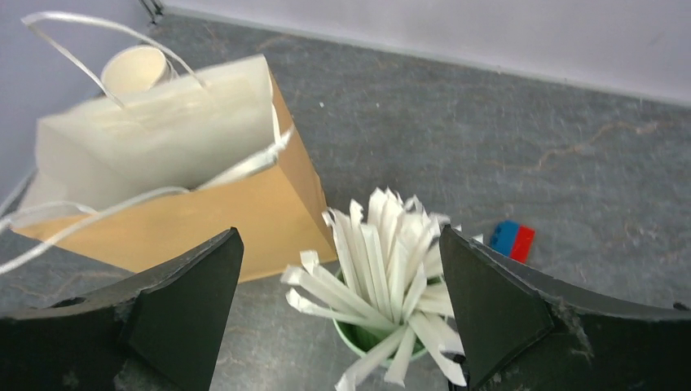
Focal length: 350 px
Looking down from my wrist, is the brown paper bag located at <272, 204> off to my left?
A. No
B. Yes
B. Yes
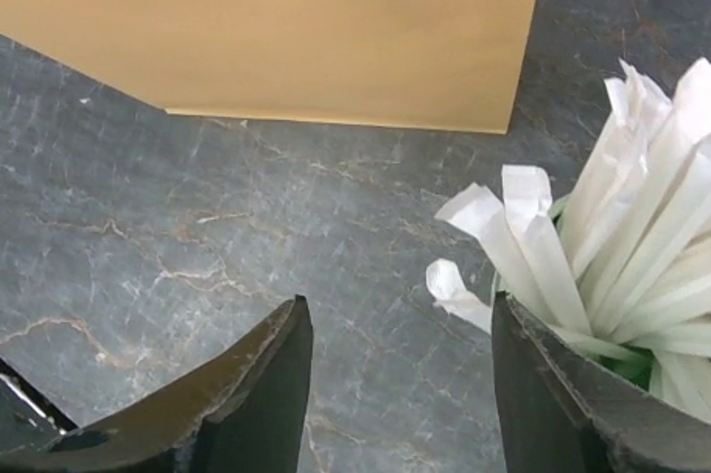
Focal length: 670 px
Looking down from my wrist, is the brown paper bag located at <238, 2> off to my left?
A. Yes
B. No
A. Yes
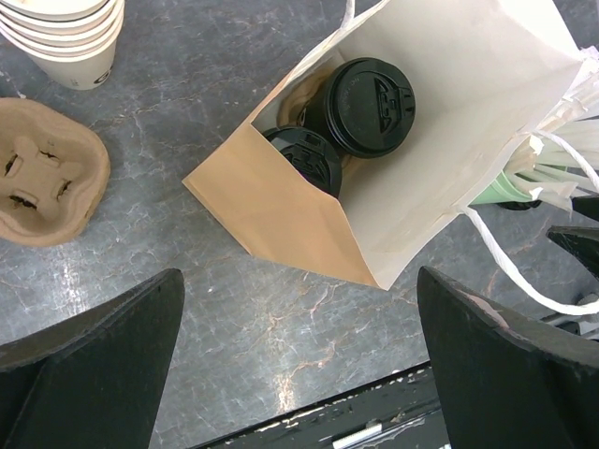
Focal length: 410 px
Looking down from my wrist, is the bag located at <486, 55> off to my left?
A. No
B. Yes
A. No
